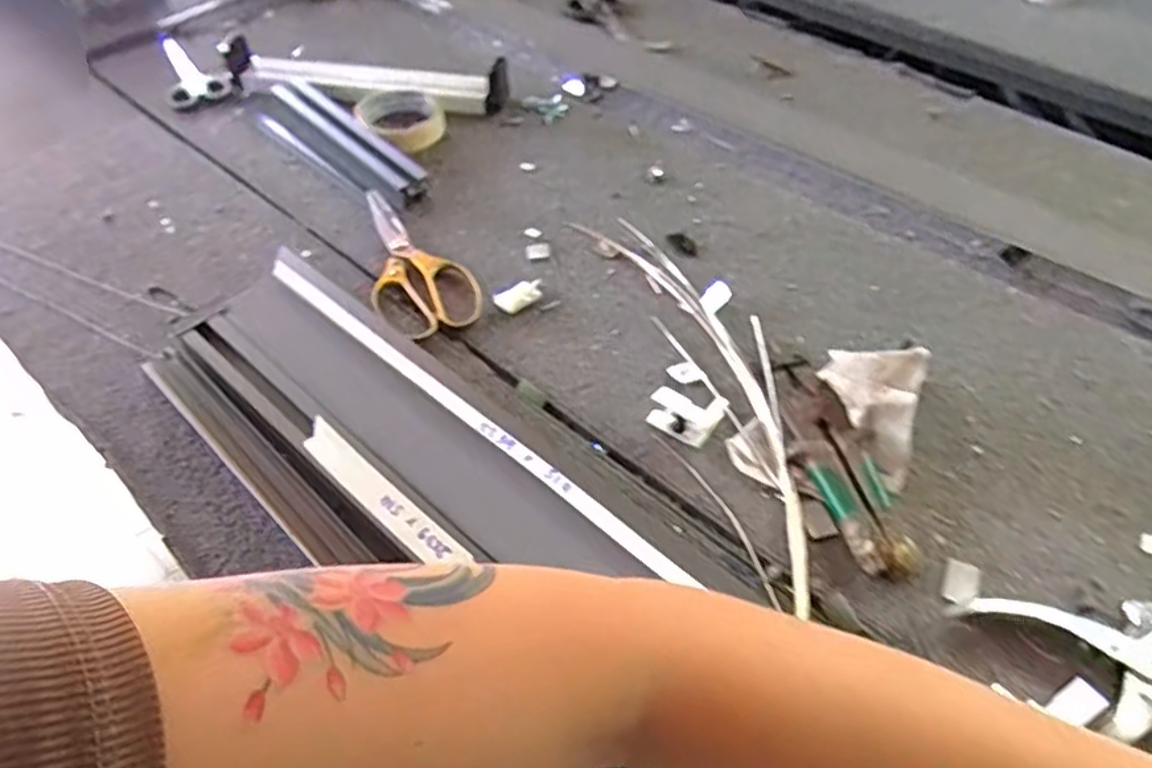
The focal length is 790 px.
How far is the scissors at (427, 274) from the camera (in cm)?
67.8
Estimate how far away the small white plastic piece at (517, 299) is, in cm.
65.0
